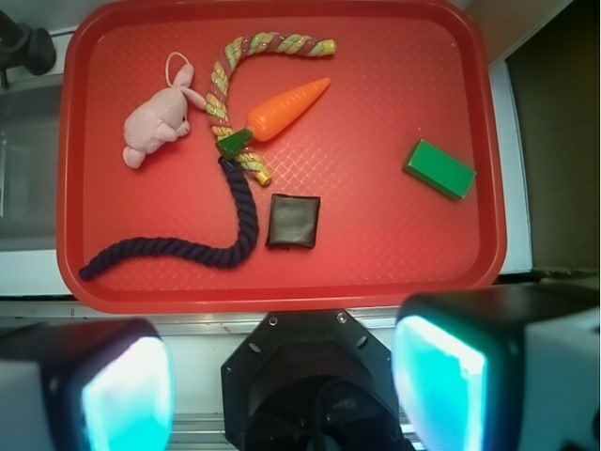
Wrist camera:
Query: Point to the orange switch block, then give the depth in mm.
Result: No orange switch block in view.
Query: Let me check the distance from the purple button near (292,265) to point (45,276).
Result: Not in the image.
